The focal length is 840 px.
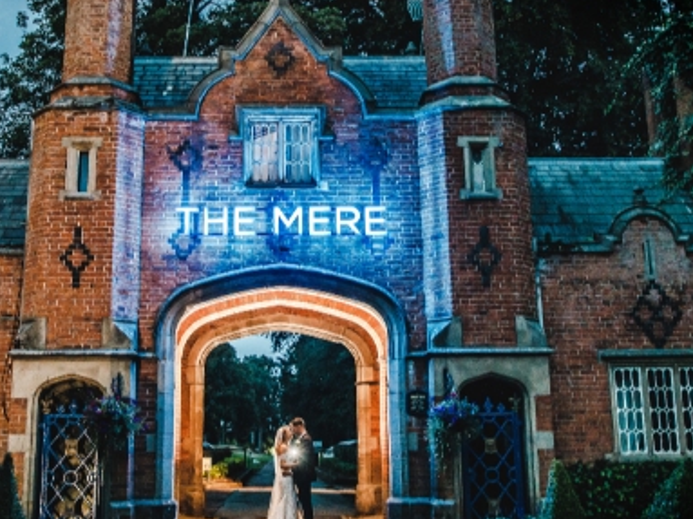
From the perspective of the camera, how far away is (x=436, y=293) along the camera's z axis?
47.7ft

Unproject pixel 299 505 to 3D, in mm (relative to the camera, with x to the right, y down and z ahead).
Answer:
(-873, 4516, 15577)

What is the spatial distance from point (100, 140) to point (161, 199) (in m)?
1.48

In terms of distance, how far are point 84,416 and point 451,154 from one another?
7.57 m

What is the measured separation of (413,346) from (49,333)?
6.07 meters

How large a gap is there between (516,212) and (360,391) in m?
6.85

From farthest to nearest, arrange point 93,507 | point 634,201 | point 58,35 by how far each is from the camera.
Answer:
point 58,35 → point 634,201 → point 93,507

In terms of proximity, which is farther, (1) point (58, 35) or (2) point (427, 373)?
(1) point (58, 35)

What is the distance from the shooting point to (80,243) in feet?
45.7

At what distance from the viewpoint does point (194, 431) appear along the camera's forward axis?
1902cm

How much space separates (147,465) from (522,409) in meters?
6.19

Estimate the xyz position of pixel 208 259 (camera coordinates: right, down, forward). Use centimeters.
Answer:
(-239, 0, 1453)

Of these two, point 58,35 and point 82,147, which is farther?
point 58,35

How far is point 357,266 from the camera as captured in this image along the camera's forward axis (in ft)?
48.4

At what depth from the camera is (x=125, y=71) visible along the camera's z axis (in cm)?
1510

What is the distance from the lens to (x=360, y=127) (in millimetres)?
15293

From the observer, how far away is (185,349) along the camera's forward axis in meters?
18.4

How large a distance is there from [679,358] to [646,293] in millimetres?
1222

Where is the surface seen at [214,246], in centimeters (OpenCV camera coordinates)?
(-231, -22, 1459)

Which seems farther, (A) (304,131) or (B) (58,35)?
(B) (58,35)

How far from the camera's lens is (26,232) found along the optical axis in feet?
47.7

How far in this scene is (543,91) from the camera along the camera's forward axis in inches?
1041

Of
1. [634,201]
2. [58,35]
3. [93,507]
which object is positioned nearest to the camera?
[93,507]
